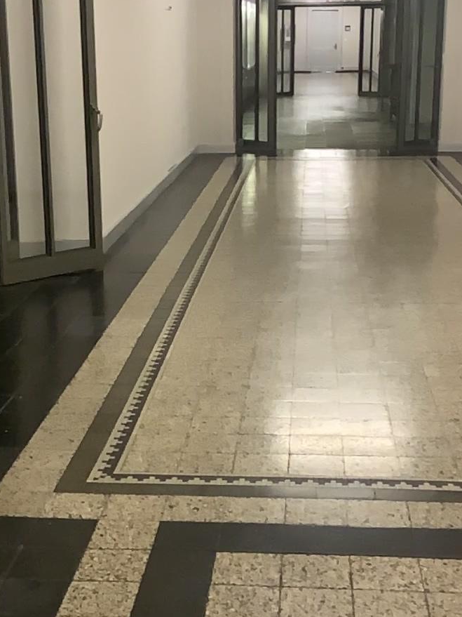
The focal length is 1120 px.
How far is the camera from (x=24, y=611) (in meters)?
3.00

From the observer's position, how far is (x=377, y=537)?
346 cm

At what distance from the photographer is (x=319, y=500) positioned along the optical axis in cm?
373

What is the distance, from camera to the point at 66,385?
483 centimetres

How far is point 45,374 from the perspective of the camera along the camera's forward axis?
16.2 feet

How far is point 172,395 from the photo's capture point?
4.72m
